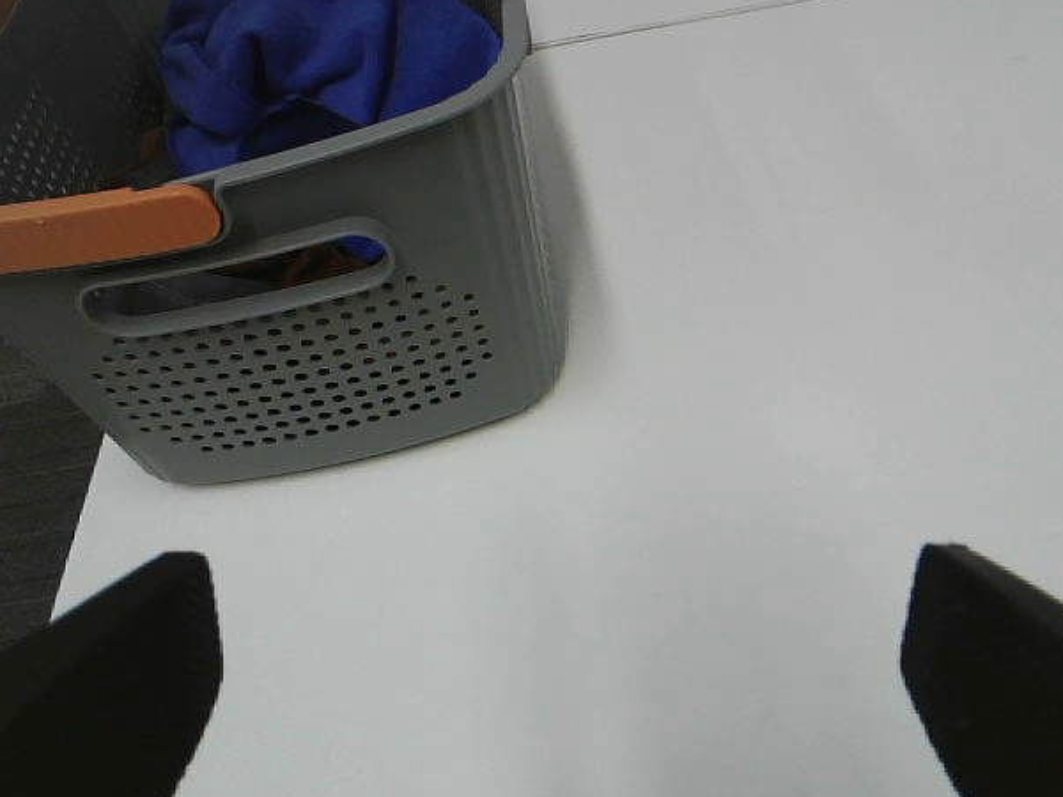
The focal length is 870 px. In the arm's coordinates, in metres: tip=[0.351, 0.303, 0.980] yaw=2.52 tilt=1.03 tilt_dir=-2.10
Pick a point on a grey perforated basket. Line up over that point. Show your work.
Grey perforated basket: pixel (335, 367)
Going straight down, the gripper lands: below the image
Offset right in the image: about -0.122 m
Offset up in the image: about 0.194 m
Image right, in the arm's axes = (cos(yaw), sin(yaw)) = (cos(2.52), sin(2.52)) = (-0.813, 0.582)
Image up, in the arm's axes = (-sin(yaw), cos(yaw)) = (-0.582, -0.813)
Move = offset right * image right + offset up * image up = -0.122 * (-0.813, 0.582) + 0.194 * (-0.582, -0.813) = (-0.014, -0.229) m
Target = tip + move = (0.351, 0.303) + (-0.014, -0.229) = (0.337, 0.074) m
Distance to move = sqrt((-0.014)^2 + (-0.229)^2) = 0.229 m
Already lined up (within 0.02 m)? 0.229 >= 0.02, so no
